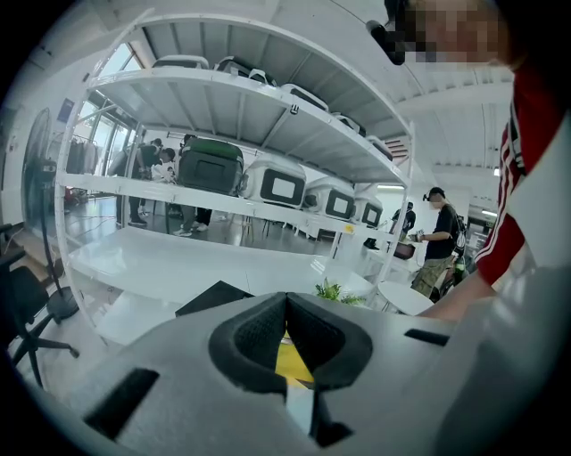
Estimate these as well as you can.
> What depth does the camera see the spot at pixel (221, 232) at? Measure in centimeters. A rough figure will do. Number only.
249
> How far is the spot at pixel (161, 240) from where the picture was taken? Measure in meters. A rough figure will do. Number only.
0.73
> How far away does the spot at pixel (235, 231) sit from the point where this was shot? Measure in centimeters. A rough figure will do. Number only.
283
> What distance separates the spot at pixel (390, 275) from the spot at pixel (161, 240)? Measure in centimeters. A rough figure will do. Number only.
229
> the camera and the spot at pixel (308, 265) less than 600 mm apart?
No
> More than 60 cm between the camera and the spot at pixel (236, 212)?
No
